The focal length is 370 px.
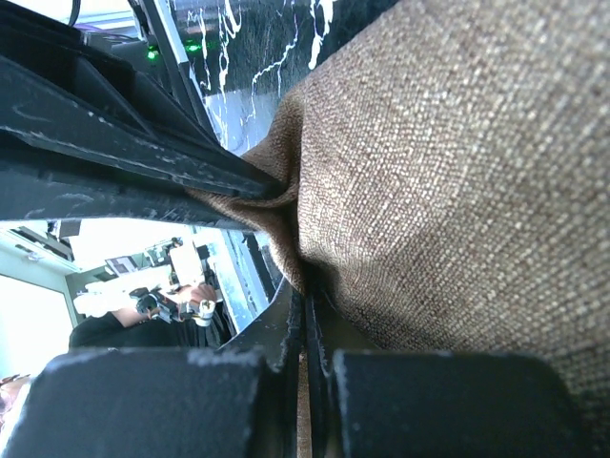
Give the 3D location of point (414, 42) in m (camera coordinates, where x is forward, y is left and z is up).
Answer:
(0.061, -0.017, 0.031)

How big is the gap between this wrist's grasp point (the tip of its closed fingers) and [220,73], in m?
0.127

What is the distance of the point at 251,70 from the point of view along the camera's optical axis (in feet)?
0.509

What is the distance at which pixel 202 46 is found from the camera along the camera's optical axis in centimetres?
22.0

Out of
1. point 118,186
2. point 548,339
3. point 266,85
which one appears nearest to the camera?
point 548,339

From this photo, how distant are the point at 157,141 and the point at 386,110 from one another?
0.212ft

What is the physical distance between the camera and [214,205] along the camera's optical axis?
122mm

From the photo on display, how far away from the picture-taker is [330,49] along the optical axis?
92 millimetres

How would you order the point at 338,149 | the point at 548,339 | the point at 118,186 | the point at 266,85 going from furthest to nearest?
the point at 266,85 → the point at 118,186 → the point at 338,149 → the point at 548,339

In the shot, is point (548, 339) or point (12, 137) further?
point (12, 137)

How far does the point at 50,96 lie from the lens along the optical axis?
0.090 meters

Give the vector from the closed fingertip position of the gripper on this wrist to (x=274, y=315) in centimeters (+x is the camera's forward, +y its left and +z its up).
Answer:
(-5.0, 0.8, -0.2)

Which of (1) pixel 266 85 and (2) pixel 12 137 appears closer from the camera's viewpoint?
(2) pixel 12 137

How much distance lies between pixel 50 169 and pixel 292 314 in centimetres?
7.6

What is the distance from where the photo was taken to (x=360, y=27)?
78mm

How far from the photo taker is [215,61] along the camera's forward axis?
0.202m

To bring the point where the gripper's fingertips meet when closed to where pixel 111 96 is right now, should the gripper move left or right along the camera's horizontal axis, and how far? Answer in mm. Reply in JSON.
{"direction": "left", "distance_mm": 61}

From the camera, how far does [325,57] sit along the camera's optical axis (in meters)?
0.096

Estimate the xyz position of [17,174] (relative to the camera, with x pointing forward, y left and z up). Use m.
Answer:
(0.094, 0.074, 0.015)

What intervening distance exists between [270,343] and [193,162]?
5.6cm

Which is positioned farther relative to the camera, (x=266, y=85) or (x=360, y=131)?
(x=266, y=85)

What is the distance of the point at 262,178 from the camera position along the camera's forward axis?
0.375ft

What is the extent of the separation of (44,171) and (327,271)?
0.082 meters

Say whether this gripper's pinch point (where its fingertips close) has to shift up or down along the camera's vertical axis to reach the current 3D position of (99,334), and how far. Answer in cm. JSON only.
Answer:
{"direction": "down", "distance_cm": 22.2}

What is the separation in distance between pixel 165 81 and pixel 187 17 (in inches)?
5.45

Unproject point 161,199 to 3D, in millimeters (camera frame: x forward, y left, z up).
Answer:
(115, 46, 10)

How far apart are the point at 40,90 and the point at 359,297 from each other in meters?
0.095
